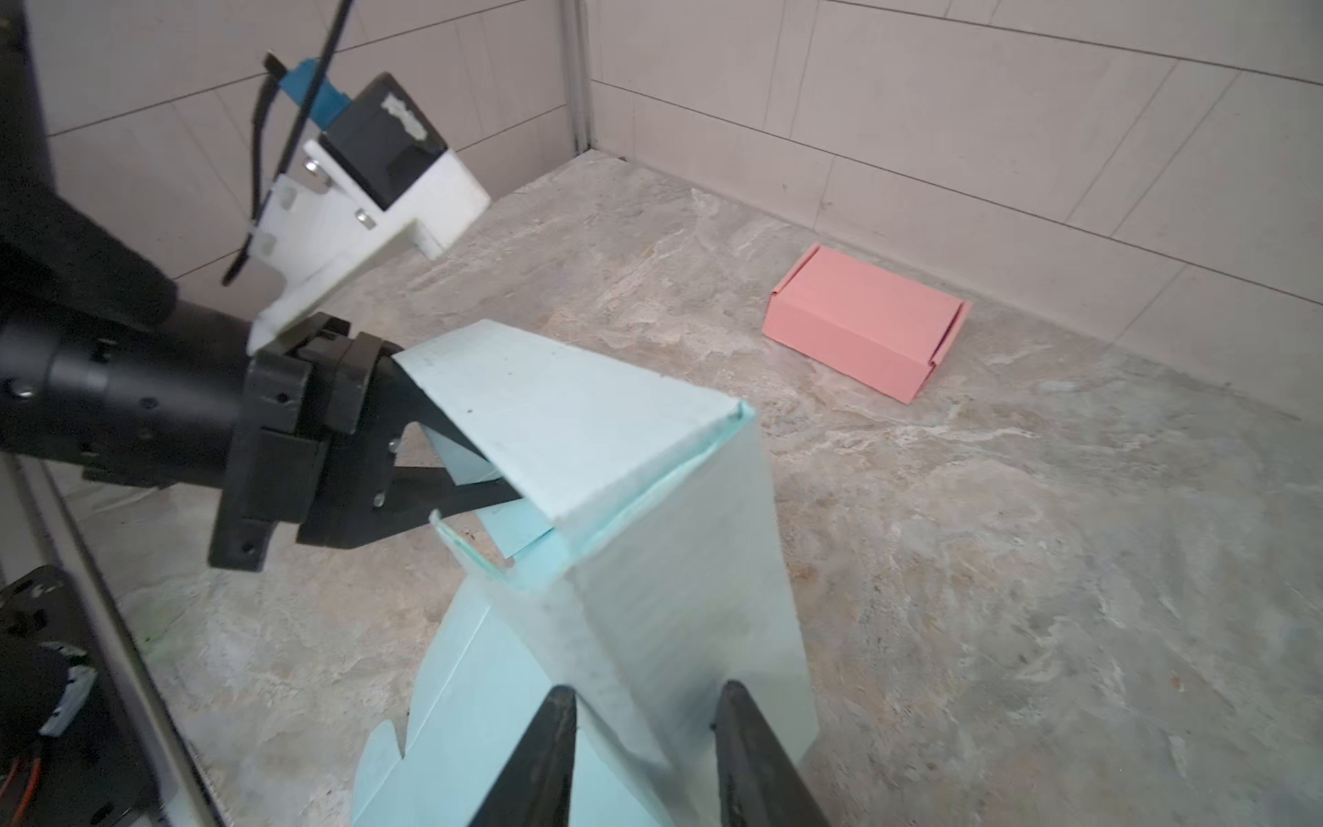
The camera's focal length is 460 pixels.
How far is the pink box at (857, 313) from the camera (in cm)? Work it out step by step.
Physical span ≈ 15.4 cm
Edge pixels: (784, 278), (944, 356)
Apparent span = sqrt((944 - 784)^2 + (356 - 278)^2) = 178 px
Distance from the camera = focal length * physical span / apparent span = 460 * 15.4 / 178 = 39.8 cm
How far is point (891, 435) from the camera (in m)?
0.397
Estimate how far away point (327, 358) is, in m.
0.148
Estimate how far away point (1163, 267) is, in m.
0.424
